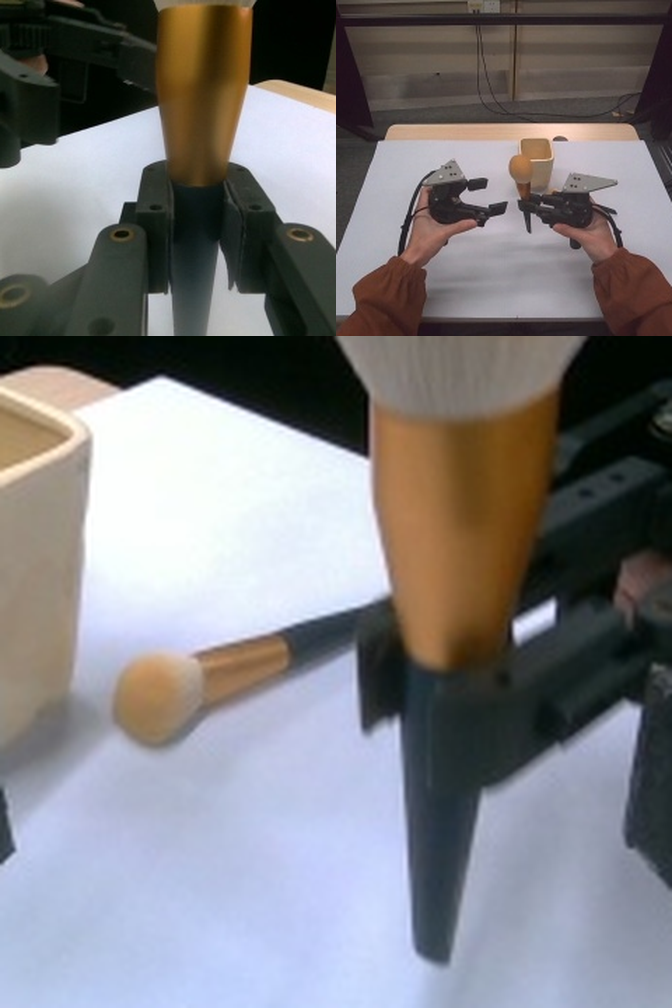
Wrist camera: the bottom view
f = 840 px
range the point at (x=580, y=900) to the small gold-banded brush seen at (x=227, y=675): 15.0 cm
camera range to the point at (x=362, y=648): 15.6 cm
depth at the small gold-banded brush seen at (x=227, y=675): 32.7 cm
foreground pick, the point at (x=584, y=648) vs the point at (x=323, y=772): the point at (x=584, y=648)
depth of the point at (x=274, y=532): 45.4 cm
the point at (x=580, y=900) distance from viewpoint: 30.5 cm
